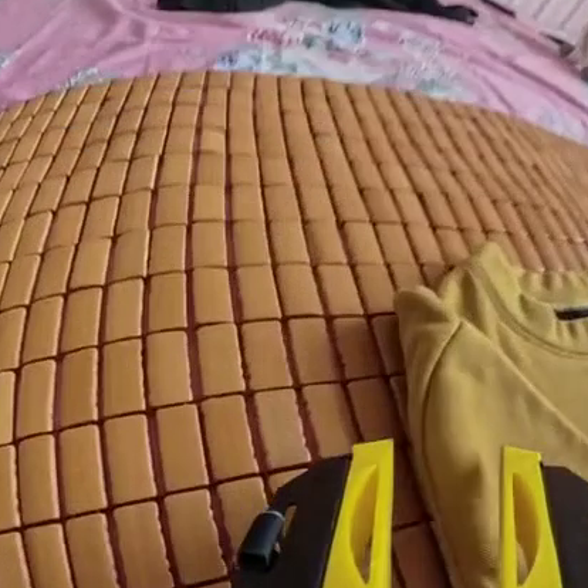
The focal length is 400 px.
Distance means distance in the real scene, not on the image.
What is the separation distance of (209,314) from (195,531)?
0.131 m

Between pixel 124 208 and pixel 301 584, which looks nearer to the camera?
pixel 301 584

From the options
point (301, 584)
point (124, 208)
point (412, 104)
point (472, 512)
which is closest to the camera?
point (301, 584)

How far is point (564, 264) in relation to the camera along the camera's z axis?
356 mm

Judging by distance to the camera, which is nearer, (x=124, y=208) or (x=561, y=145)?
(x=124, y=208)

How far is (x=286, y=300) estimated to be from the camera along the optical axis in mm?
279

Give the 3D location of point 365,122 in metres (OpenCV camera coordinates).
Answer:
(0.066, -0.195, 0.452)

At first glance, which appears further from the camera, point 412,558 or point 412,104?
point 412,104

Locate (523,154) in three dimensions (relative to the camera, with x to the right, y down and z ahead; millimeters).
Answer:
(281, -209, 485)

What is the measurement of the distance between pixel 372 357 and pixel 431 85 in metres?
0.489

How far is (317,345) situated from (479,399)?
107 mm

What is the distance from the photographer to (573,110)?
68.9cm

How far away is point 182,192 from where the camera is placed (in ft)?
1.119

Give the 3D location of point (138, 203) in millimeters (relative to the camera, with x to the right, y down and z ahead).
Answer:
(-126, -77, 331)

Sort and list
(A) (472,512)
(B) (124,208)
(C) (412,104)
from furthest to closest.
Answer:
(C) (412,104) → (B) (124,208) → (A) (472,512)

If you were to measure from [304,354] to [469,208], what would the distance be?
239 mm

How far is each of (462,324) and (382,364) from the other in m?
0.059

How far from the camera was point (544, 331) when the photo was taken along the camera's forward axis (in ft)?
0.911

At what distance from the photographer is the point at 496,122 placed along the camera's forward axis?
20.80 inches

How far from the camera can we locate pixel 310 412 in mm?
230

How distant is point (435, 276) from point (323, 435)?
163mm

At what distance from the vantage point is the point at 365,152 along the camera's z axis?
41.2cm

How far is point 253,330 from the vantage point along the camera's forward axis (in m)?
0.262
